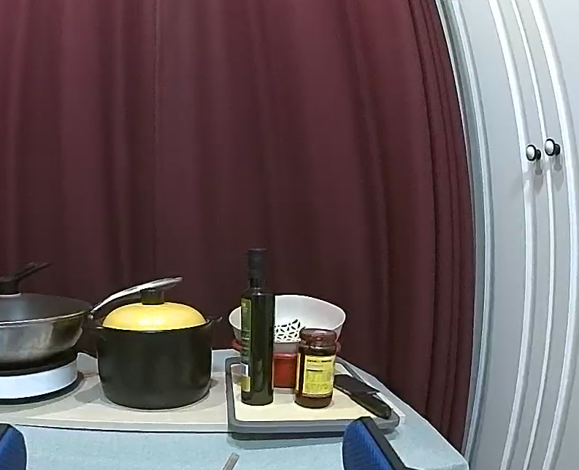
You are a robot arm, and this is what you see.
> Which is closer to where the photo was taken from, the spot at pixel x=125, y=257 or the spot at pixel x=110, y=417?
The spot at pixel x=110, y=417
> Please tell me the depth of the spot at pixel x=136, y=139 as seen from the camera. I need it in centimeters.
110 centimeters
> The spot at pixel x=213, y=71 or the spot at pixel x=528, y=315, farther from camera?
The spot at pixel x=213, y=71
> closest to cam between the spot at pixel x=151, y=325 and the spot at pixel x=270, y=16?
The spot at pixel x=151, y=325
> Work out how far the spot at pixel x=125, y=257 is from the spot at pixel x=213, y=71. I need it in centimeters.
54 centimeters
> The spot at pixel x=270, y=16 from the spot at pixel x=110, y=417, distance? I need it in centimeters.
106 centimeters
